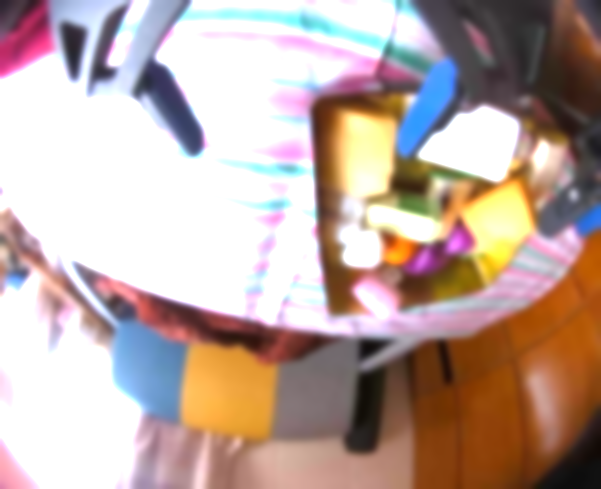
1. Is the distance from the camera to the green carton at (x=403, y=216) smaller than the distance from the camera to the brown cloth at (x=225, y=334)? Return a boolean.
True
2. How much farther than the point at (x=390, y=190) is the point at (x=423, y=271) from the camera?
Approx. 6.6 centimeters.
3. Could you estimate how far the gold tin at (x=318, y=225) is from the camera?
Approx. 18.8 centimeters.
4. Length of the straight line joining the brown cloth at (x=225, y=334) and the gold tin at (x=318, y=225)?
Approx. 49.0 centimeters.
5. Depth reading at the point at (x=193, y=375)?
Approx. 72.0 centimeters.
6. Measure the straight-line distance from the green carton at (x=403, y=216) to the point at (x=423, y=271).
Approx. 12.9 centimeters.
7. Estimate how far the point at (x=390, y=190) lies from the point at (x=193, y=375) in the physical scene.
Approx. 97.5 centimeters.
